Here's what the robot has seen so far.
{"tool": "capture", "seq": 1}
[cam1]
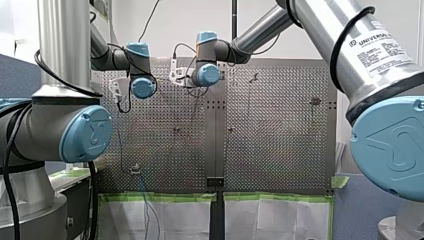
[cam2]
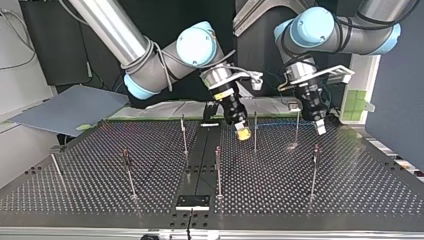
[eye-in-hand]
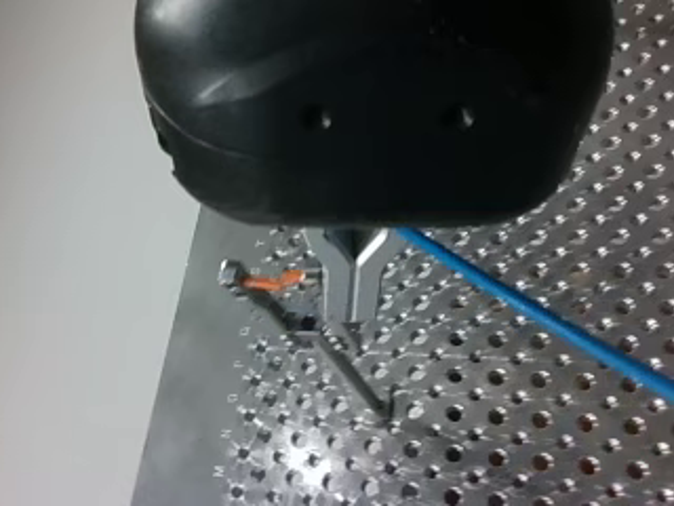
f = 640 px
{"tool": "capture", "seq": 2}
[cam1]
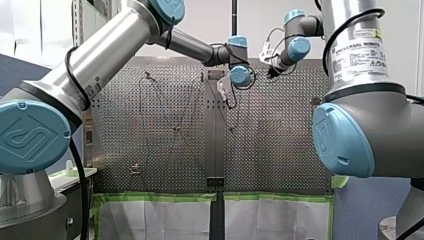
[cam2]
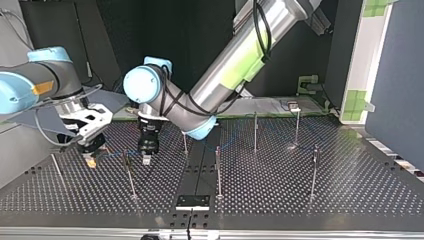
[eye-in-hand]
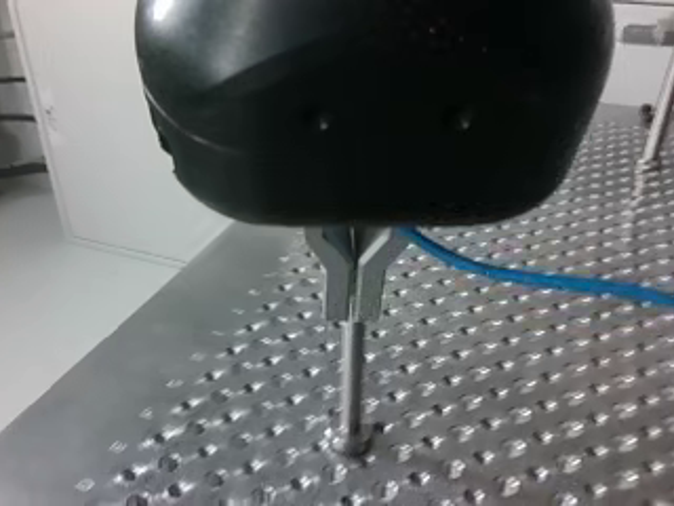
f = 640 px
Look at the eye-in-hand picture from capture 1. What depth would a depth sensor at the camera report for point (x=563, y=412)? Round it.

Approx. 31 centimeters

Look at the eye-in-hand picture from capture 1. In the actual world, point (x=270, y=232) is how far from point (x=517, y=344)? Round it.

Approx. 16 centimeters

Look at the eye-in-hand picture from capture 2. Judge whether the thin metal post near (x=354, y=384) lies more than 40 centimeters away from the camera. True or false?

False

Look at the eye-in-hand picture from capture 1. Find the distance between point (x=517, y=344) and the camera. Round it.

Approx. 33 centimeters

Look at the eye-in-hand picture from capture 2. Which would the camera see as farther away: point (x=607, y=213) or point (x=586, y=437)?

Point (x=607, y=213)

